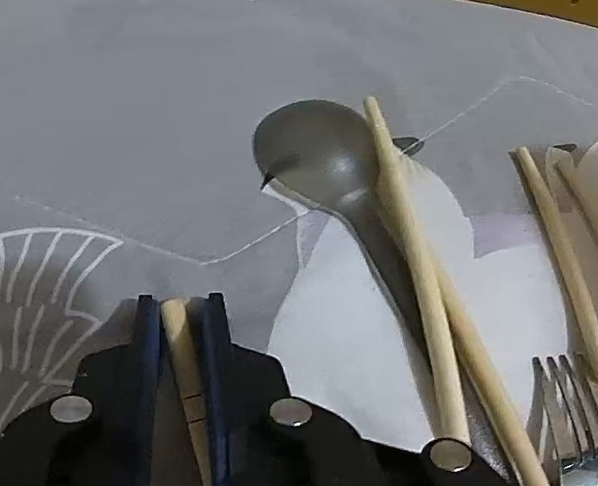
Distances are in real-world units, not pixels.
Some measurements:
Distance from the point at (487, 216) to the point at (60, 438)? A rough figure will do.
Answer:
132mm
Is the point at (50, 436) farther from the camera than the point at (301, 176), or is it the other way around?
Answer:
the point at (301, 176)
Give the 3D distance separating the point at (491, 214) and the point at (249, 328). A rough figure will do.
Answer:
82mm
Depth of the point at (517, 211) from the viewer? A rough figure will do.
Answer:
156mm
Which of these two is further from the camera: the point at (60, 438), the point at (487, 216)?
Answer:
the point at (487, 216)
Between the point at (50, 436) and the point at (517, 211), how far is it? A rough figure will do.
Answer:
143mm
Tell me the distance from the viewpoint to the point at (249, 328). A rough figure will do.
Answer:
126mm
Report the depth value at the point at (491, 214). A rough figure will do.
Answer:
154mm
